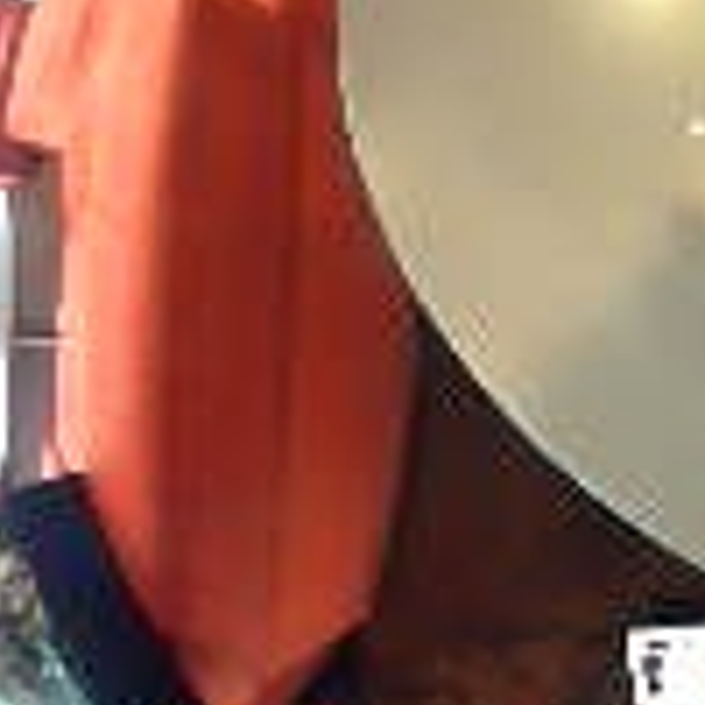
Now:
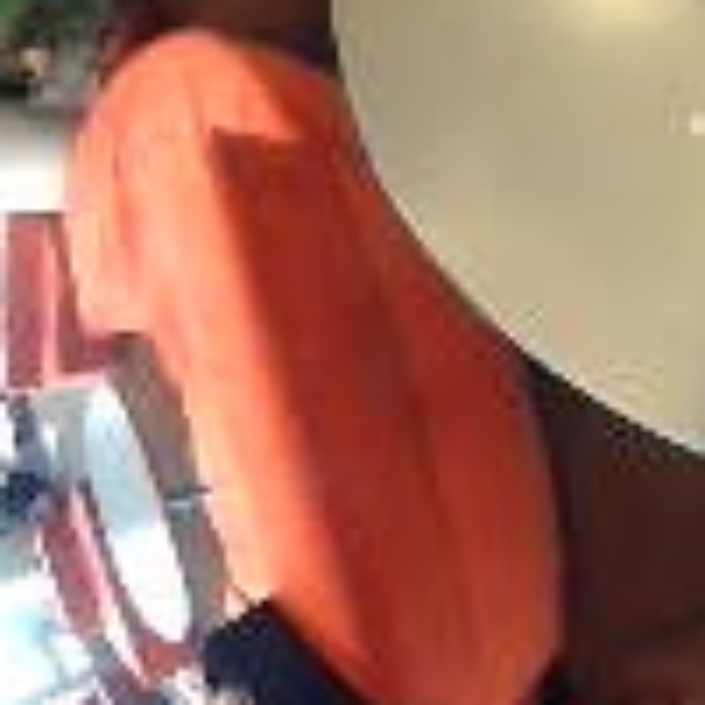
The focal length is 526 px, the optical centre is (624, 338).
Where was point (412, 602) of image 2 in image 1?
[222, 529]
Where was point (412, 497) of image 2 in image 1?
[256, 419]
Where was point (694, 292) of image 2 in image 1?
[626, 305]
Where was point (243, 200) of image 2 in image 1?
[197, 51]
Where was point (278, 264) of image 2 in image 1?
[207, 127]
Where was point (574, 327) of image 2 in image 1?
[482, 297]
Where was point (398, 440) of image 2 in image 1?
[261, 355]
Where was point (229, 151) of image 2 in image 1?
out of view
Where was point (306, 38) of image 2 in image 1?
out of view
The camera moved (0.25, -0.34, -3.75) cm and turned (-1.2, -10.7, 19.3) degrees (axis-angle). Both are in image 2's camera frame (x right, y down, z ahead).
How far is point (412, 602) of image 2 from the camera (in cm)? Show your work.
Match in image 1: (222, 529)
Lens distortion: too large to triangulate
Depth ≈ 71.5 cm
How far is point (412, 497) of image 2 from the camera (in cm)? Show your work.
Match in image 1: (256, 419)
Lens distortion: too large to triangulate
Depth ≈ 77.2 cm
